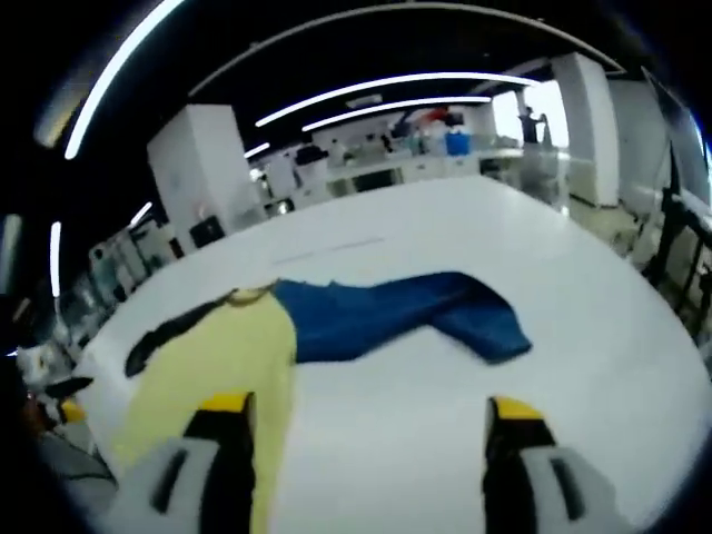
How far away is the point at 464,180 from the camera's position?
32.53 inches

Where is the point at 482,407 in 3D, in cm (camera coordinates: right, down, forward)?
(9.2, 9.3, 15.2)

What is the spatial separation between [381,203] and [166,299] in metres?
0.85

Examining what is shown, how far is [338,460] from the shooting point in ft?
0.48

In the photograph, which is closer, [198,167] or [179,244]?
[198,167]

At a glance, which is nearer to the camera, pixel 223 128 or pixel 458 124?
pixel 223 128

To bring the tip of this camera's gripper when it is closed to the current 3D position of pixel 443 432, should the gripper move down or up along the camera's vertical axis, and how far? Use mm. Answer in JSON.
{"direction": "down", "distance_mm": 52}

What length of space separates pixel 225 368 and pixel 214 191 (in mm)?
2833

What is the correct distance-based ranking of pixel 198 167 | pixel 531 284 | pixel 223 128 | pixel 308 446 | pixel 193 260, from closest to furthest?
pixel 308 446 → pixel 531 284 → pixel 193 260 → pixel 198 167 → pixel 223 128

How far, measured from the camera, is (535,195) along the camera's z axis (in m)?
1.70

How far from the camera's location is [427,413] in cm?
16.3

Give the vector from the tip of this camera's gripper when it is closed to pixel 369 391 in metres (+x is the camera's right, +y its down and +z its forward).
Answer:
(-0.008, 0.035, 0.069)

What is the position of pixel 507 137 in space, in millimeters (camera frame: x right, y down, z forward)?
(2871, -3096, 3328)

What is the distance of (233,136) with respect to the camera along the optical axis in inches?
96.32

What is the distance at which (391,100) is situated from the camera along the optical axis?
4.84m

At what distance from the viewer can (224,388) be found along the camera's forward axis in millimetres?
228

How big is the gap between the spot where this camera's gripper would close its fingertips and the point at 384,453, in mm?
69

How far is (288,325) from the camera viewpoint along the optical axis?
303 millimetres

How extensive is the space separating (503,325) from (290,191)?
8.304 feet

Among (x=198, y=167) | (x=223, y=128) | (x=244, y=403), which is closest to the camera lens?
(x=244, y=403)

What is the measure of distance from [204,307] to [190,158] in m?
2.85

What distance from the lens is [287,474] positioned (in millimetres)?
138

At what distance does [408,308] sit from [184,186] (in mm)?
3250

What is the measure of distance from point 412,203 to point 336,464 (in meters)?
0.69

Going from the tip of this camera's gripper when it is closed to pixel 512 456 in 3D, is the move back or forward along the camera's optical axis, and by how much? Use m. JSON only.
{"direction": "back", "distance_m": 0.074}

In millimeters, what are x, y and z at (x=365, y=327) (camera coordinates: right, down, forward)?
(0, 42, 256)

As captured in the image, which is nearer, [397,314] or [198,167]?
[397,314]
